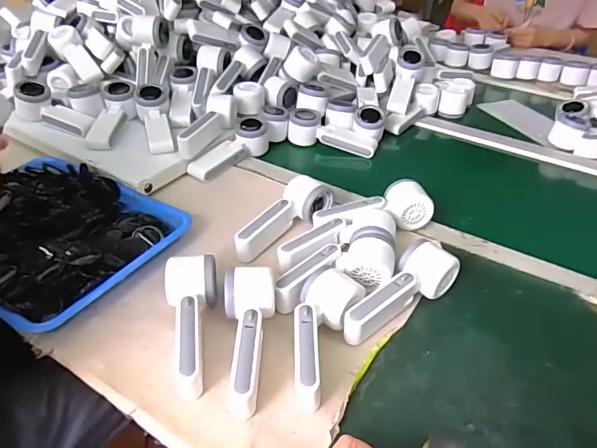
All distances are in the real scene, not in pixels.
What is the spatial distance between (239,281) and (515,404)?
30.4cm

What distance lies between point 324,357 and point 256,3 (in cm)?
84.9

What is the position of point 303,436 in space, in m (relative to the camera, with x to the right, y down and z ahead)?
(0.005, 0.195, 0.426)

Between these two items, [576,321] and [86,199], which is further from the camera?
[86,199]

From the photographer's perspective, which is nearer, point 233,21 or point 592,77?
point 233,21

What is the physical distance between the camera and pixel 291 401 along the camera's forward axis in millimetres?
455

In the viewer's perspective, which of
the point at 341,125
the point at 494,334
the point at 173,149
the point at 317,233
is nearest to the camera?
the point at 494,334

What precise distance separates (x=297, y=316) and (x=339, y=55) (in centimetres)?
71.9

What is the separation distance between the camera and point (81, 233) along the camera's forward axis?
60.8 centimetres

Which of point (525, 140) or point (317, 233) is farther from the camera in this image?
point (525, 140)

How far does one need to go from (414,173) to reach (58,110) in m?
0.71

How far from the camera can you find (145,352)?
1.671 feet

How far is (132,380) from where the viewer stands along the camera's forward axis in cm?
47.9

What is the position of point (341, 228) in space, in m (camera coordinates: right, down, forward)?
(0.057, 0.006, 0.620)

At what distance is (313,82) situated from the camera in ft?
3.10

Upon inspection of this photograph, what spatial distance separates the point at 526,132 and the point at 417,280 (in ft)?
1.97

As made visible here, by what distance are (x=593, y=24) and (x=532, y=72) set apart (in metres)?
0.58

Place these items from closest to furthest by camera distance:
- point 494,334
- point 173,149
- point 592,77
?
point 494,334 → point 173,149 → point 592,77

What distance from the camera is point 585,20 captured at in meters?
1.54

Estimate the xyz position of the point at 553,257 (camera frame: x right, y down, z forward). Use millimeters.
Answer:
(489, 64, 892)

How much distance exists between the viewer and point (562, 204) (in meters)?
0.92

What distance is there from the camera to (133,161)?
0.77 meters

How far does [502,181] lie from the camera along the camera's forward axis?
37.65 inches
